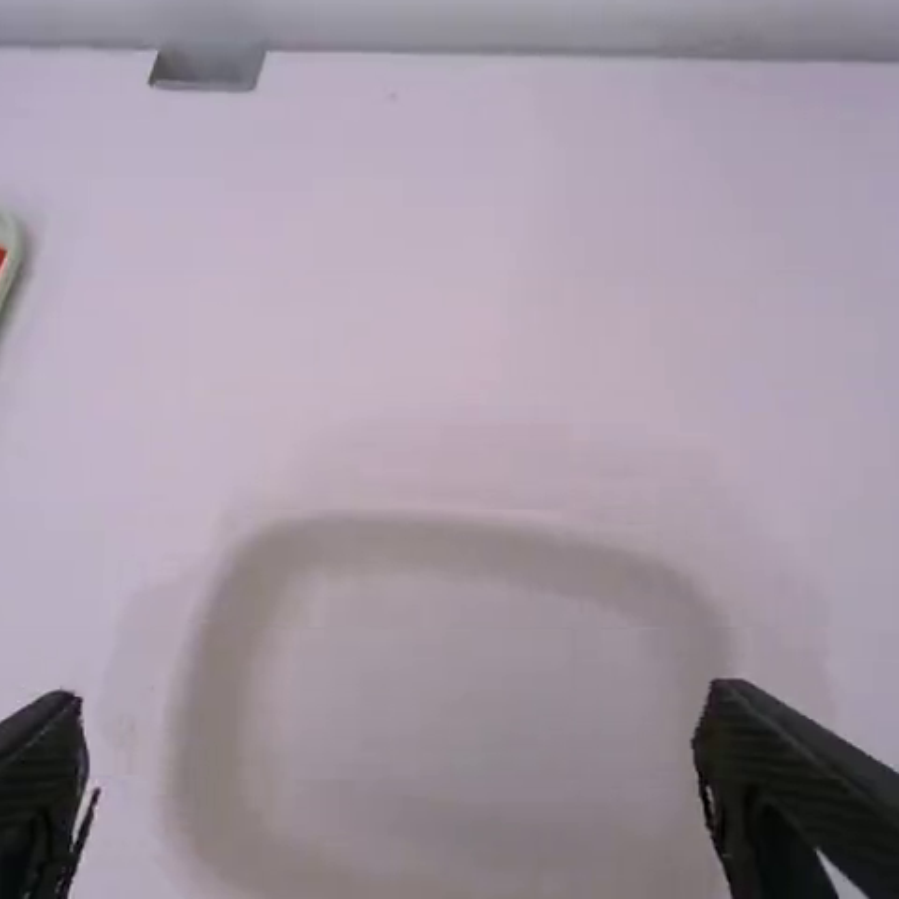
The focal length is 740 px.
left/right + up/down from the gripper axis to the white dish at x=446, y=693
right: 19 millimetres, then down: 128 millimetres
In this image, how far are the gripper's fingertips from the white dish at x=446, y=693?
190 millimetres
